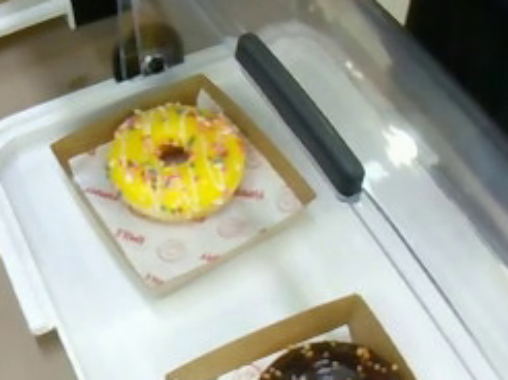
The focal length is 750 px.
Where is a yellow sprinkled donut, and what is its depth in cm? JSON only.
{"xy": [176, 155], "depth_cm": 50.8}
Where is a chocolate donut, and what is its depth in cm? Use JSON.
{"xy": [333, 372], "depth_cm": 41.2}
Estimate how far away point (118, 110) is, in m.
0.54
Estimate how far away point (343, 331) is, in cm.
44.1
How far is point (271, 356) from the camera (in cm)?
43.7
